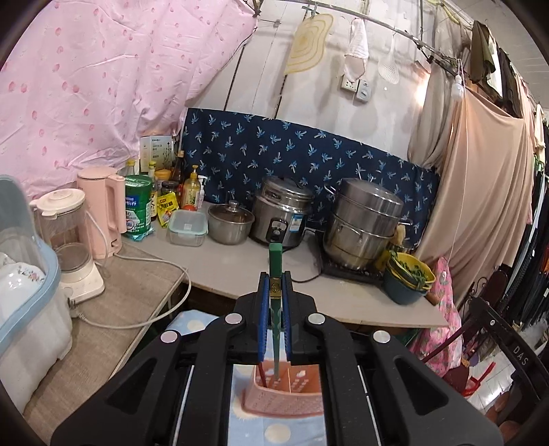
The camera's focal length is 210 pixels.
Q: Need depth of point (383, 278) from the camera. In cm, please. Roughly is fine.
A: 79 centimetres.
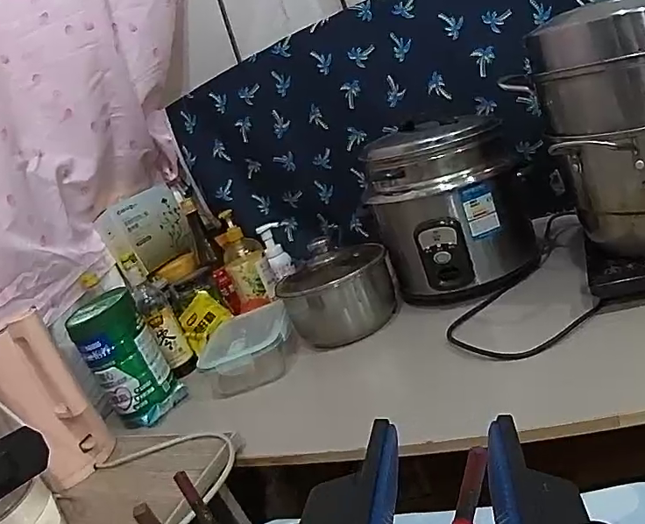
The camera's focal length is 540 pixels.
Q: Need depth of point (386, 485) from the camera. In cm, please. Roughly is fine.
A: 9 centimetres.
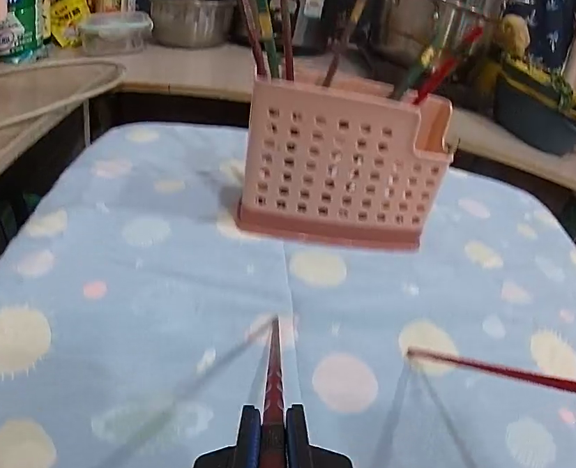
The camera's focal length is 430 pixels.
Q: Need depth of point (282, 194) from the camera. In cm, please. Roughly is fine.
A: 39 centimetres.
